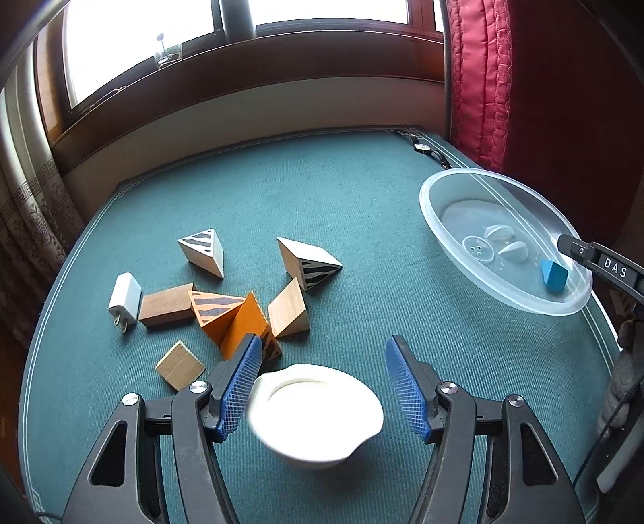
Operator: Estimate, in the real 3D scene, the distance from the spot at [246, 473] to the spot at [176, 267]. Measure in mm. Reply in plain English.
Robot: It comes to 213mm.
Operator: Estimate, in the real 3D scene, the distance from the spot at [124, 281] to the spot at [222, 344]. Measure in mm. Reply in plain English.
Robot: It comes to 130mm.
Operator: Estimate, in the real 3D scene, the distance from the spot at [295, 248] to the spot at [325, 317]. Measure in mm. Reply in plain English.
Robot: It comes to 58mm.
